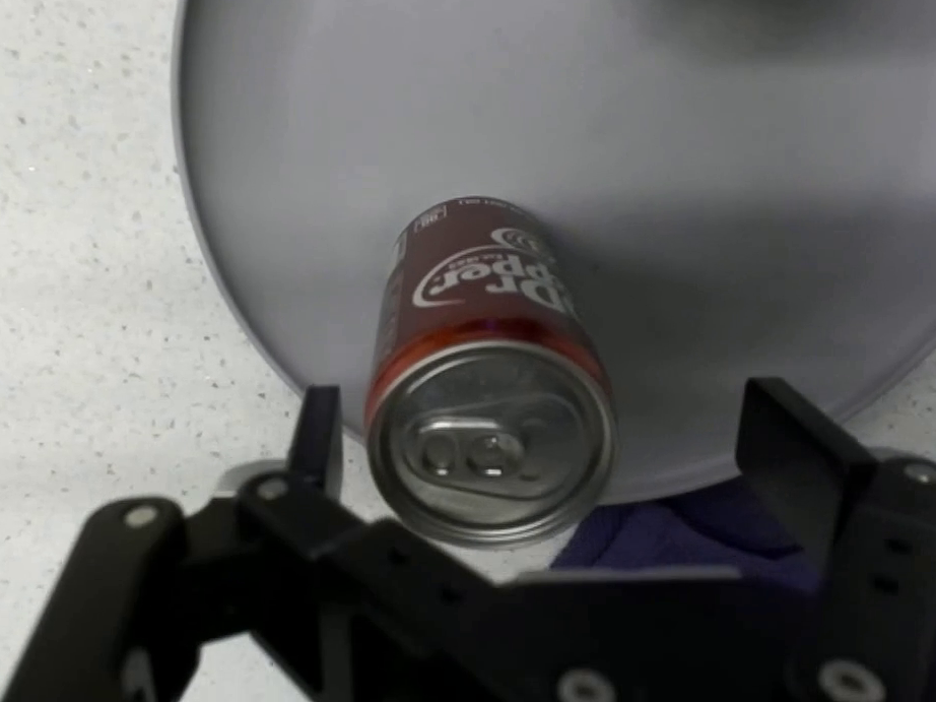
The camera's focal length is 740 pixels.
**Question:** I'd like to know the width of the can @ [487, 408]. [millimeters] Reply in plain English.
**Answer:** The span of the can @ [487, 408] from edge to edge is 49 mm.

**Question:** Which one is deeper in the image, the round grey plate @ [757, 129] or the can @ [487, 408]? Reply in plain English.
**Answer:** Of the two, the can @ [487, 408] and the round grey plate @ [757, 129], the farther is the round grey plate.

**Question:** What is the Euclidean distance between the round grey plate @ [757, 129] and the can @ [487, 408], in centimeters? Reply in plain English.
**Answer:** A straight line from the round grey plate @ [757, 129] to the can @ [487, 408] would be 14.6 cm long.

